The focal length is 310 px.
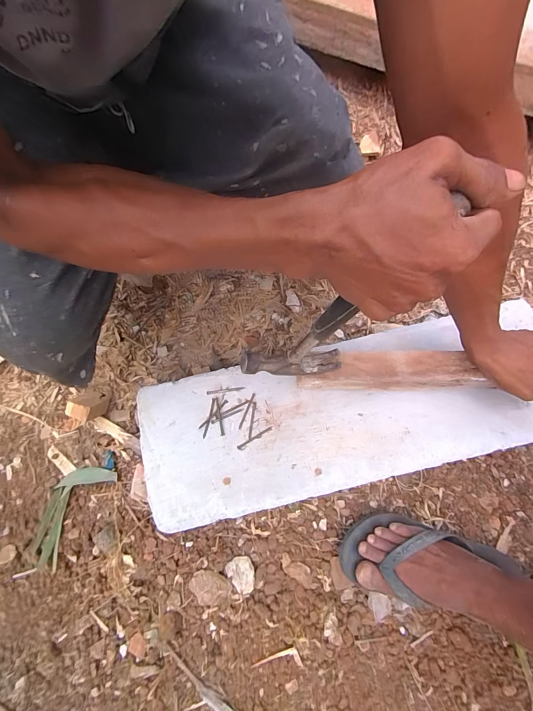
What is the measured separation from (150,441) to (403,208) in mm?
402

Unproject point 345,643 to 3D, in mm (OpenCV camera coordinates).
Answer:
(111, 403, 438)

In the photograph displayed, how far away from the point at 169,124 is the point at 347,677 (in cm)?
74.9

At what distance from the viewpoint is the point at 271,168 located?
1.116 ft

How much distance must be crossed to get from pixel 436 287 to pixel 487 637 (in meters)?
0.55

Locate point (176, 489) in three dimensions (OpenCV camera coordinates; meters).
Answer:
(-0.119, 0.175, 0.412)

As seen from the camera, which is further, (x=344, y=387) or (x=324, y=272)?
(x=344, y=387)

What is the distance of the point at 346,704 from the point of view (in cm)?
43.0

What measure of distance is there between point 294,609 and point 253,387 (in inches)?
12.72

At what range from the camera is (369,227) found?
6.71 inches

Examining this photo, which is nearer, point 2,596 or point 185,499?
point 185,499

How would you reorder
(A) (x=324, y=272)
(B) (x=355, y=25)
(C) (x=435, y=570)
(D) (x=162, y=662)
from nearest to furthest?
1. (A) (x=324, y=272)
2. (C) (x=435, y=570)
3. (D) (x=162, y=662)
4. (B) (x=355, y=25)

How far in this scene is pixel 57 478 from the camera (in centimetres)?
51.0

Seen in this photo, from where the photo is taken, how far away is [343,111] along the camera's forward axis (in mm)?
333

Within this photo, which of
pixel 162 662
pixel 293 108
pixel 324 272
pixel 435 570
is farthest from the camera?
pixel 162 662

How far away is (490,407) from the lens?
0.43 metres

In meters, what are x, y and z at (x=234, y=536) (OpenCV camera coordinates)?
(-0.049, 0.281, 0.486)

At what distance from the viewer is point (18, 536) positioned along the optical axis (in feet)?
1.57

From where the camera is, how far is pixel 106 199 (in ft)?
0.65

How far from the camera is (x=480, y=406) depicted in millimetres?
429

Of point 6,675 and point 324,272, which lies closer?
point 324,272

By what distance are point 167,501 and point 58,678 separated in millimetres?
294

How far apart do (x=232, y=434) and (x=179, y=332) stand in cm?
22.6
